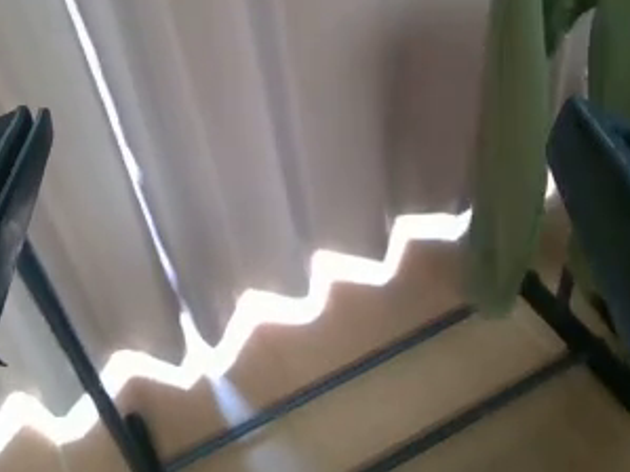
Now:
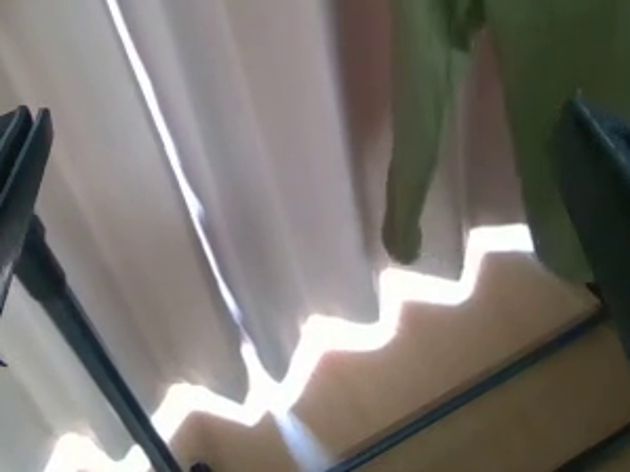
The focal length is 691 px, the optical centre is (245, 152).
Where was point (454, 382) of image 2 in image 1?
[374, 353]
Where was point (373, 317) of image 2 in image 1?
[304, 292]
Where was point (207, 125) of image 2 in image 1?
[144, 93]
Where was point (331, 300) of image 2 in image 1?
[266, 276]
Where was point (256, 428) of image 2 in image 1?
[190, 391]
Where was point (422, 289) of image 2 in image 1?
[350, 269]
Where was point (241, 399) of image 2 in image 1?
[177, 362]
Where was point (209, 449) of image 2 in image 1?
[145, 406]
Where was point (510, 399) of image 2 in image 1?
[424, 369]
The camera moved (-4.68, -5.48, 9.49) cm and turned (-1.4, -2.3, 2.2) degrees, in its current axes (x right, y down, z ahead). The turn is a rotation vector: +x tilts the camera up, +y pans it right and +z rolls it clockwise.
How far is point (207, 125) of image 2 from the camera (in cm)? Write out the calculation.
Match in image 1: (144, 93)
Lens distortion: small
Corrected for the turn = (144, 93) rotated by (1.4, 2.3, -2.2) degrees = (169, 80)
Disparity in y = 80 − 125 = -45 px
Pixels from centre = 80 − 152 = -72 px
Depth = (focal length × move down − pixels from centre × move ahead) / disparity = (691 × (-5.48) − (-72) × 9.49) / (-45) = (-3786.68 − (-683.28)) / (-45) = -3103.4 / (-45) = 69.0 cm
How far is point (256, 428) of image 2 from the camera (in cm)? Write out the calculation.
Match in image 1: (190, 391)
Lens distortion: small
Corrected for the turn = (190, 391) rotated by (1.4, 2.3, -2.2) degrees = (227, 373)
Disparity in y = 373 − 428 = -55 px
Pixels from centre = 373 − 152 = 221 px
Depth = (focal length × move down − pixels from centre × move ahead) / disparity = (691 × (-5.48) − 221 × 9.49) / (-55) = (-3786.68 − 2097.29) / (-55) = -5883.97 / (-55) = 107.0 cm
